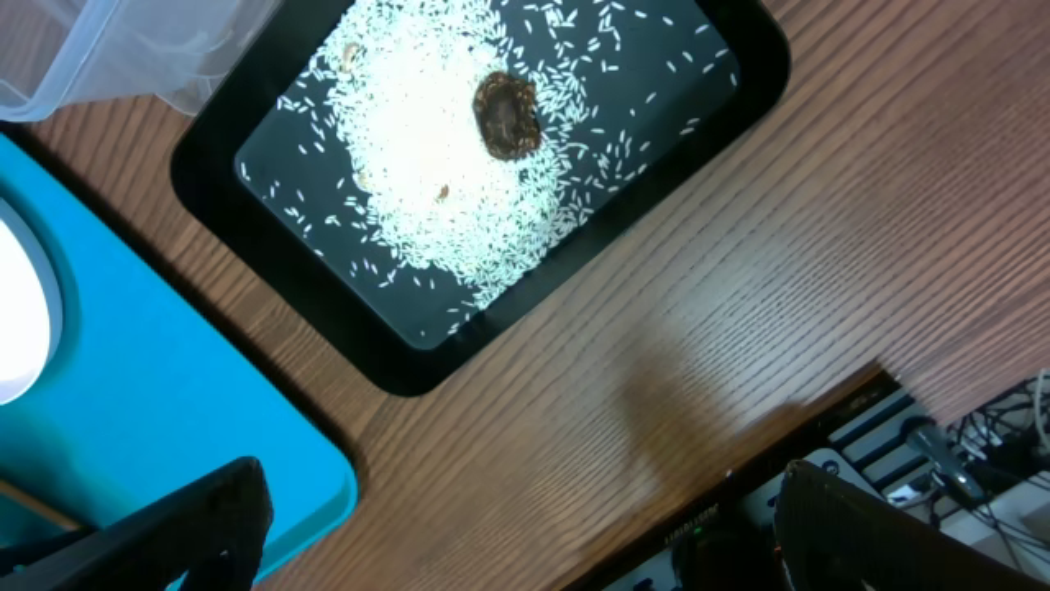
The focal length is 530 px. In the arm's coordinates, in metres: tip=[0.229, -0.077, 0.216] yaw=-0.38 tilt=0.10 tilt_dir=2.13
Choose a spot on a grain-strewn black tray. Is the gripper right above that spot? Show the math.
Grain-strewn black tray: pixel (384, 322)
Spot straight below the gripper: (554, 212)
Offset right in the image ≈ -0.106 m
Offset up in the image ≈ -0.074 m
Image right, in the arm's axes = (cos(yaw), sin(yaw)) = (cos(-0.38), sin(-0.38)) = (0.929, -0.371)
Image up, in the arm's axes = (-sin(yaw), cos(yaw)) = (0.371, 0.929)
Move = offset right * image right + offset up * image up = -0.106 * (0.929, -0.371) + (-0.074) * (0.371, 0.929) = (-0.126, -0.029) m
Goal = tip + move = (0.229, -0.077) + (-0.126, -0.029) = (0.103, -0.106) m
Length of the move = sqrt((-0.126)^2 + (-0.029)^2) = 0.129 m
Lined up (within 0.02 m)? 0.129 >= 0.02, so no
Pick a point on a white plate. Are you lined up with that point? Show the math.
White plate: pixel (30, 296)
Spot straight below the gripper: (554, 212)
Offset right in the image ≈ -0.345 m
Offset up in the image ≈ -0.061 m
Image right, in the arm's axes = (cos(yaw), sin(yaw)) = (cos(-0.38), sin(-0.38)) = (0.929, -0.371)
Image up, in the arm's axes = (-sin(yaw), cos(yaw)) = (0.371, 0.929)
Move = offset right * image right + offset up * image up = -0.345 * (0.929, -0.371) + (-0.061) * (0.371, 0.929) = (-0.343, 0.071) m
Goal = tip + move = (0.229, -0.077) + (-0.343, 0.071) = (-0.114, -0.006) m
Length of the move = sqrt((-0.343)^2 + 0.071^2) = 0.350 m
Lined up (within 0.02 m)? 0.350 >= 0.02, so no
